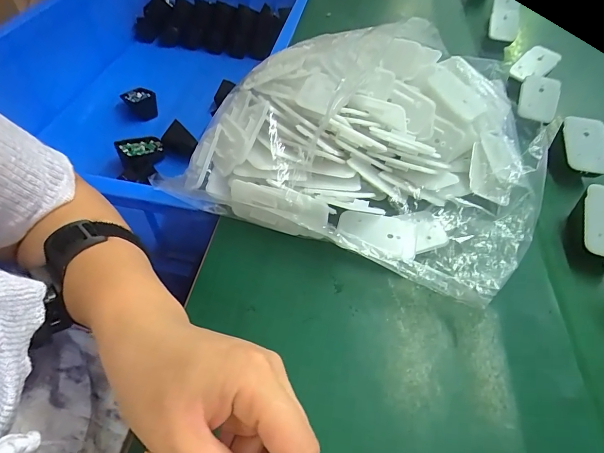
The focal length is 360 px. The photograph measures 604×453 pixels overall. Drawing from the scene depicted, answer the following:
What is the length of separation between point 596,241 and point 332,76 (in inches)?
10.95

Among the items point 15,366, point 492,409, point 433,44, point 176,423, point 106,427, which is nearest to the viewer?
point 176,423

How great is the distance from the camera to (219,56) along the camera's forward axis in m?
0.729

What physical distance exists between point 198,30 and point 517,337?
765 millimetres

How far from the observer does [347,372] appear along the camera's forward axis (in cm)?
25.5

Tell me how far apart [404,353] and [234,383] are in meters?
0.152

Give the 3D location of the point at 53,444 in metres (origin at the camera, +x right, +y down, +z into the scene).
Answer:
(-0.164, 0.144, 0.235)

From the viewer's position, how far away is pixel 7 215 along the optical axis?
0.233 meters

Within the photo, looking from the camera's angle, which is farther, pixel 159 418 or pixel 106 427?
pixel 106 427

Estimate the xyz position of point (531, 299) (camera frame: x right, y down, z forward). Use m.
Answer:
(0.180, 0.057, 0.279)

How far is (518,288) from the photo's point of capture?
0.924 ft

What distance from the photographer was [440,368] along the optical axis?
255mm

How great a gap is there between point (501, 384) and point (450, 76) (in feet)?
0.952

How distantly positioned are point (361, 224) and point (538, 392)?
0.574 feet

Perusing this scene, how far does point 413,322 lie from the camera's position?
27.6 cm

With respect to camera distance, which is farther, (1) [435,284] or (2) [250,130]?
(2) [250,130]

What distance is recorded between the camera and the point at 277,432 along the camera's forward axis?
14.4 centimetres

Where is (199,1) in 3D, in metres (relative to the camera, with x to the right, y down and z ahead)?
(-0.195, -0.429, 0.679)

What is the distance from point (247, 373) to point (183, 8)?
76.7cm

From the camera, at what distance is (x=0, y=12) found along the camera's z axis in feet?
4.623

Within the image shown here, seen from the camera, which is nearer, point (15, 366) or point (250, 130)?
point (15, 366)

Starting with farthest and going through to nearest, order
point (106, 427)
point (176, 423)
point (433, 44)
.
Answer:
point (433, 44)
point (106, 427)
point (176, 423)

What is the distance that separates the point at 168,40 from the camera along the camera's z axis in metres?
0.728
